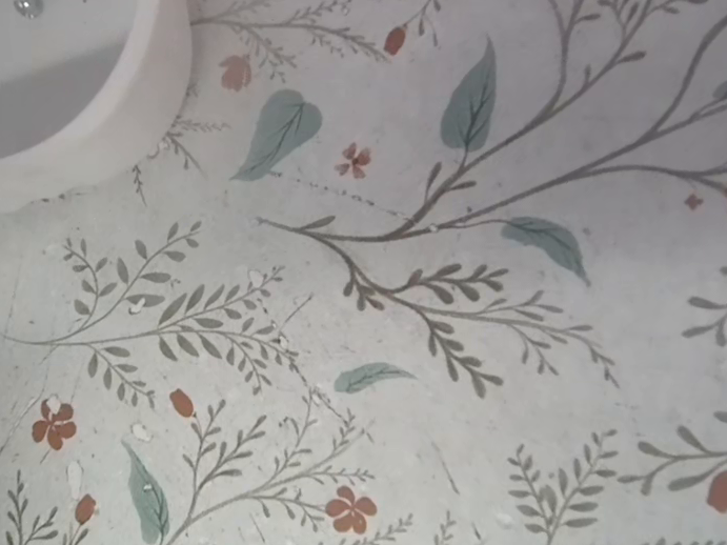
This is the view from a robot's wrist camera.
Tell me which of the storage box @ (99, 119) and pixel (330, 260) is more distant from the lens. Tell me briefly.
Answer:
Pixel (330, 260) sits farther back.
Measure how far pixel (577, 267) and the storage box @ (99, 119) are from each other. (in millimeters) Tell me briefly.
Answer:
Roughly 143mm in a straight line.
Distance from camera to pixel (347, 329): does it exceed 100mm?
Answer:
yes
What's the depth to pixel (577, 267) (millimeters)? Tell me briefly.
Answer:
I'd estimate 225mm.
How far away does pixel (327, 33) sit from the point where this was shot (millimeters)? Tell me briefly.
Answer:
About 235mm.
